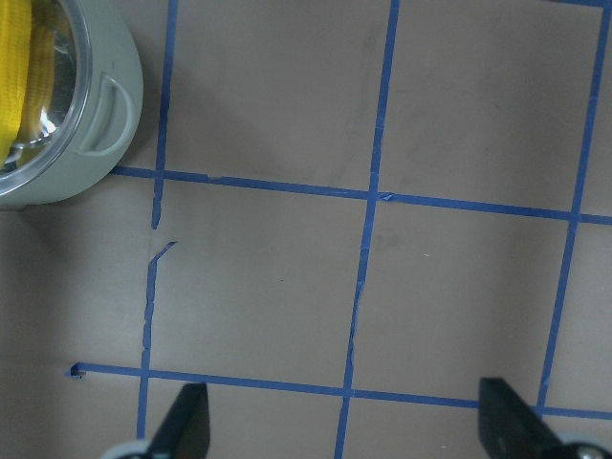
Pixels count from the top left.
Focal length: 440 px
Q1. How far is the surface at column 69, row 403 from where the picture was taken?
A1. 53.5 centimeters

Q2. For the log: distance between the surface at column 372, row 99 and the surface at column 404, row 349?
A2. 29.2 centimeters

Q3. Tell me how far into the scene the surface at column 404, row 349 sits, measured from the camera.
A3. 52.8 centimeters

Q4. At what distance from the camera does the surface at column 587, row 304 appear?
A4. 52.4 centimeters

